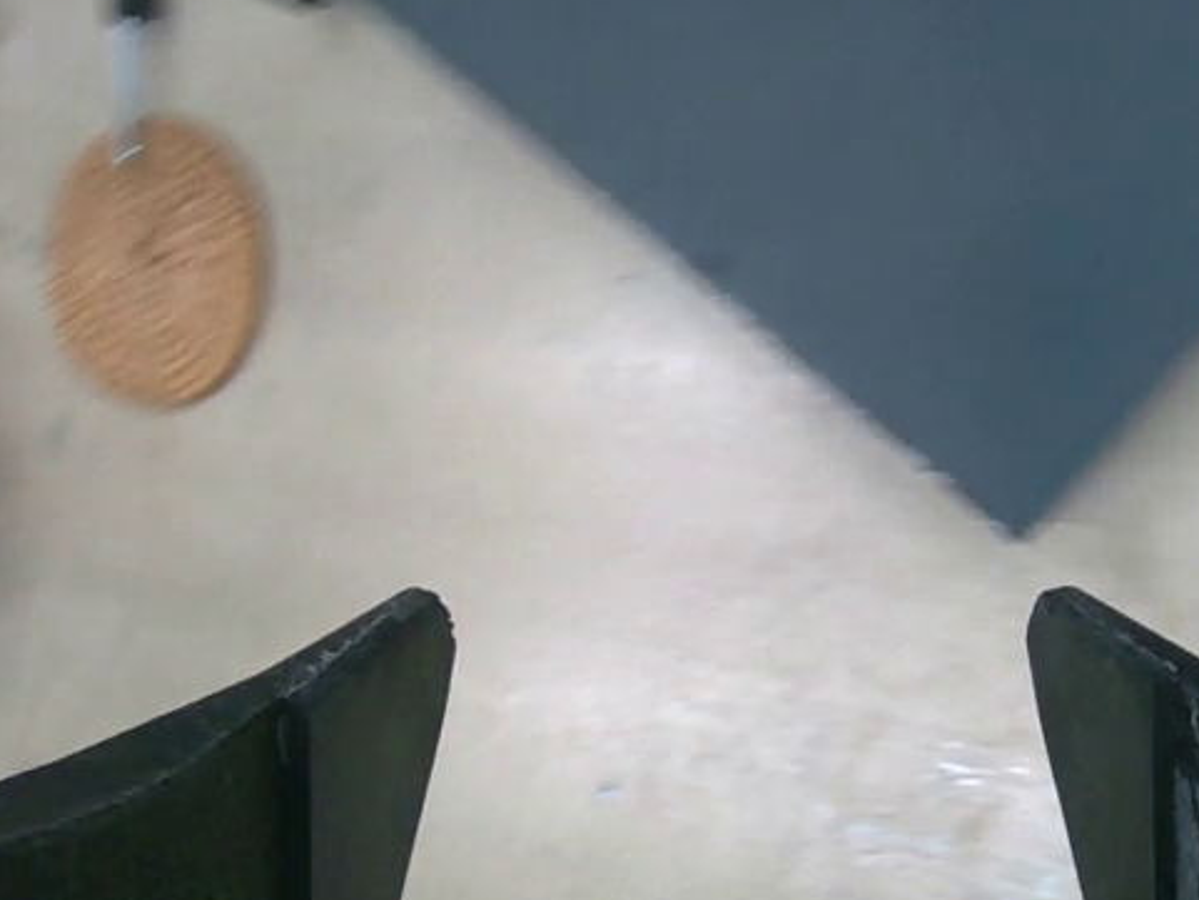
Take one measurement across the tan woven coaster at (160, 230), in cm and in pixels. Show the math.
True size: about 9.9 cm
Edges: (141, 401), (176, 119)
Apparent size = sqrt((176 - 141)^2 + (401 - 119)^2) = 284 px
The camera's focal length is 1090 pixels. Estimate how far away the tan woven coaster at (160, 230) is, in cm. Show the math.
Depth = focal length * true size / apparent size = 1090 * 9.9 / 284 = 38.0 cm
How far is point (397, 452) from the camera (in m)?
0.353
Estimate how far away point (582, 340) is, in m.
0.327
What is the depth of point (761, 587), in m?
0.316
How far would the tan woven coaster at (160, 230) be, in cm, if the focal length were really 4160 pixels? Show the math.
Depth = focal length * true size / apparent size = 4160 * 9.9 / 284 = 145.0 cm
